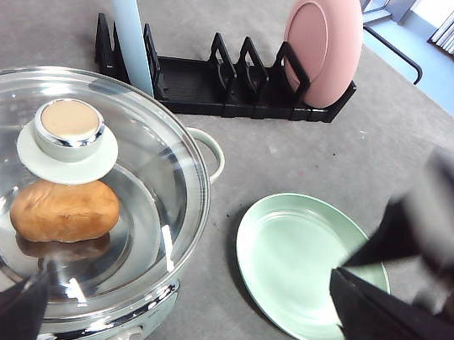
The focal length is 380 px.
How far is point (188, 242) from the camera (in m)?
0.311
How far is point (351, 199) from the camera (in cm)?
58.8
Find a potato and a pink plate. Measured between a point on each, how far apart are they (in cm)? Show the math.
Potato: at (48, 211), depth ≈ 33.2 cm
Pink plate: at (323, 28), depth ≈ 54.9 cm
Difference across the image ≈ 39.8 cm
Depth difference = 54.9 - 33.2 = 21.7 cm
Distance = √(difference across the image² + depth difference²) = √(39.8² + 21.7²) = 45.3 cm
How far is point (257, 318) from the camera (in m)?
0.431
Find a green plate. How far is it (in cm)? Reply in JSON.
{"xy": [294, 236], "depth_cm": 51.3}
